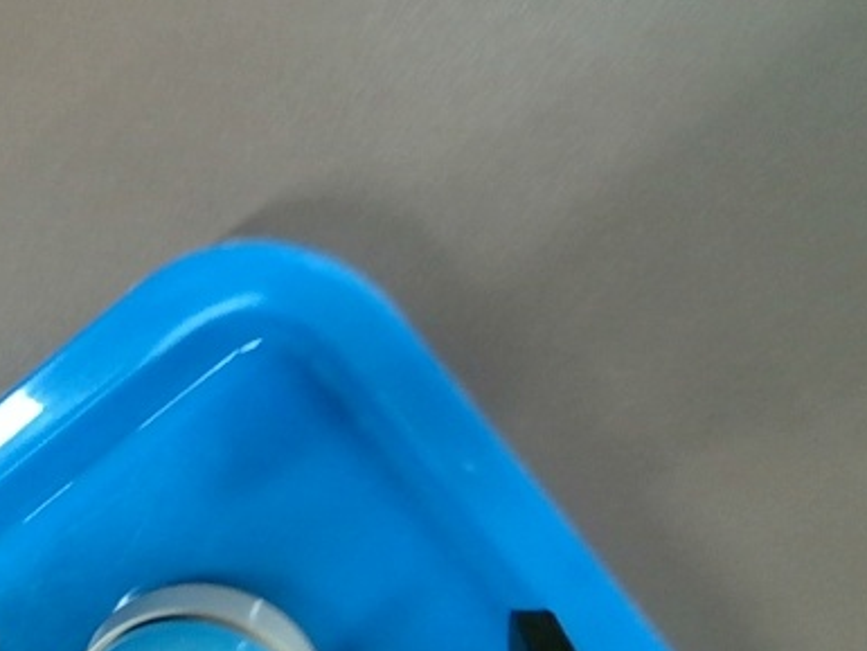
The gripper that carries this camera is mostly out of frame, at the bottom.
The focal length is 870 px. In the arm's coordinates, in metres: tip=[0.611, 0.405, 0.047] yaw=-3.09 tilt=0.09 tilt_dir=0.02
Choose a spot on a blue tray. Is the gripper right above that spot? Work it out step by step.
Blue tray: at (251, 431)
Going straight down, the gripper lands at: (280, 536)
Error right in the picture ~ -0.006 m
Error up in the picture ~ 0.026 m
Picture right, in the arm's axes = (cos(yaw), sin(yaw)) = (cos(-3.09), sin(-3.09)) = (-0.999, -0.052)
Picture up, in the arm's axes = (-sin(yaw), cos(yaw)) = (0.052, -0.999)
Move = error right * picture right + error up * picture up = -0.006 * (-0.999, -0.052) + 0.026 * (0.052, -0.999) = (0.007, -0.026) m
Goal = tip + move = (0.611, 0.405) + (0.007, -0.026) = (0.618, 0.379) m
Distance to move = sqrt(0.007**2 + (-0.026)**2) = 0.027 m
Lined up (within 0.02 m)? 0.027 >= 0.02, so no
